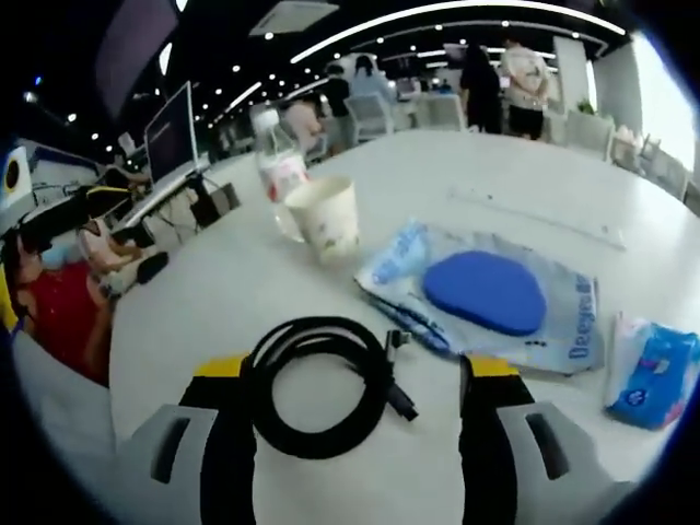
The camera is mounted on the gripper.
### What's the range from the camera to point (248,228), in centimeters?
Around 39 centimeters

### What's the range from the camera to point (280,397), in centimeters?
Around 14 centimeters

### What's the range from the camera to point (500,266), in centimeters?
Around 17 centimeters

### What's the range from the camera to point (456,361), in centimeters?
Around 13 centimeters

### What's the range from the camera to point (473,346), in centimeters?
Around 14 centimeters

